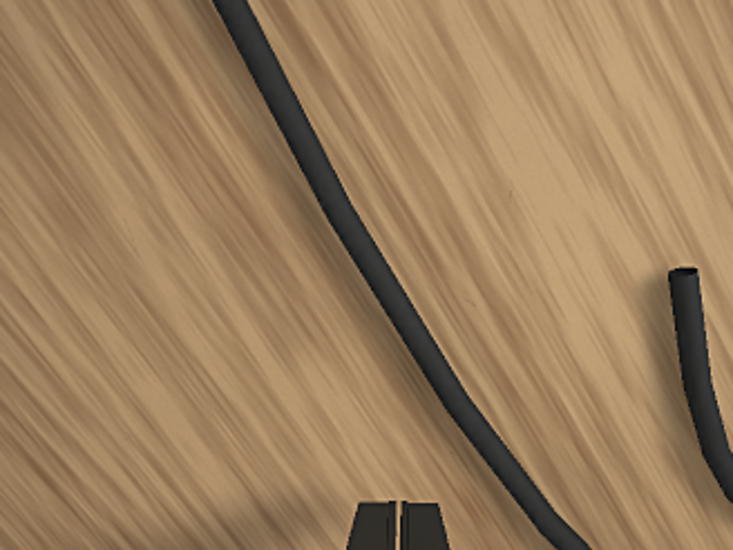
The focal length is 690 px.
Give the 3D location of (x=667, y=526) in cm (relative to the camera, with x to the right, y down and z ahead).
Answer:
(7.4, 6.2, 16.5)

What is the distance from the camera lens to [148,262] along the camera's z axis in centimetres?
15.5

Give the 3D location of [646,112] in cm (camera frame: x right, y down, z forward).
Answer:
(5.7, -3.3, 13.9)

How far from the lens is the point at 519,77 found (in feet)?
0.455

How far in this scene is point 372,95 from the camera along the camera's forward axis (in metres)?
0.142

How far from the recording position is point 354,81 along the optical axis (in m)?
0.141

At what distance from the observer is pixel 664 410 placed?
0.513 feet

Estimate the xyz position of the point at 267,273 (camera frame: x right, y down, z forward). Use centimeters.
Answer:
(-2.2, 0.0, 15.4)

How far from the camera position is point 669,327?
0.151 metres

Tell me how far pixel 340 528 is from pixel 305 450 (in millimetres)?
23

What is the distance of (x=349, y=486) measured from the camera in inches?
6.60

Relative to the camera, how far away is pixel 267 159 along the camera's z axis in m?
0.147

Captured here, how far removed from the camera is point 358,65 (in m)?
0.141
